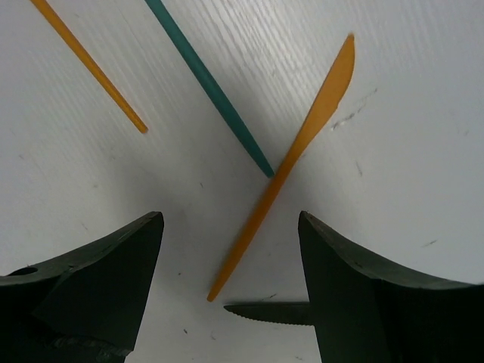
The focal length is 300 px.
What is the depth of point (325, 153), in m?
0.18
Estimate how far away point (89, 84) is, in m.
0.17
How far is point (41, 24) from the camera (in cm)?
15.8
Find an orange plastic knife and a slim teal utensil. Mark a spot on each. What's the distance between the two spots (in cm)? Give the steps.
Orange plastic knife: pixel (302, 144), depth: about 17.7 cm
Slim teal utensil: pixel (212, 91), depth: about 16.7 cm
Difference in the image plane: about 6.0 cm
Depth difference = 17.7 - 16.7 = 1.0 cm
Total distance = sqrt(difference in the image plane^2 + depth difference^2) = sqrt(6.0^2 + 1.0^2) = 6.1 cm
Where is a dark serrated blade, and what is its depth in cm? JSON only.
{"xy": [265, 311], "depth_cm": 21.6}
